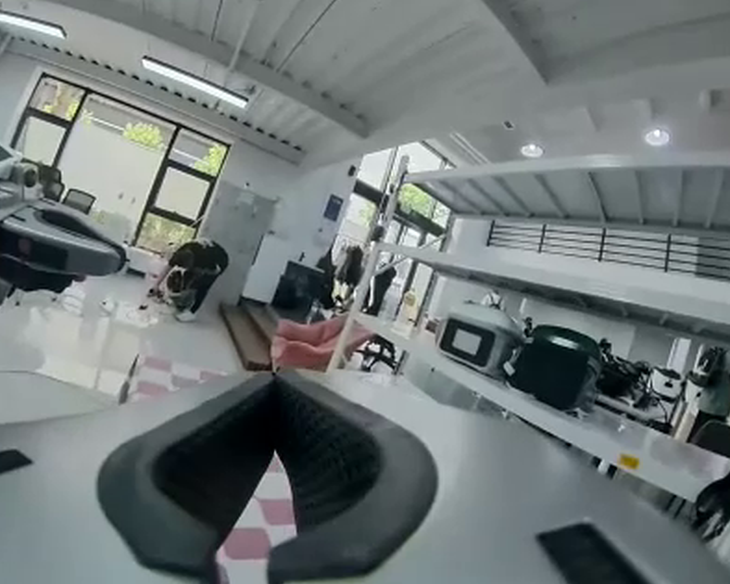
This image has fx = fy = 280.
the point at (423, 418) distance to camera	157.1 centimeters.
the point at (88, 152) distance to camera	246.0 centimeters.
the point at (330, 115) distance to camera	256.4 centimeters.
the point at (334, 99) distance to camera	250.6 centimeters.
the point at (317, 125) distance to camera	321.5 centimeters.
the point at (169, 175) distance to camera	339.1 centimeters.
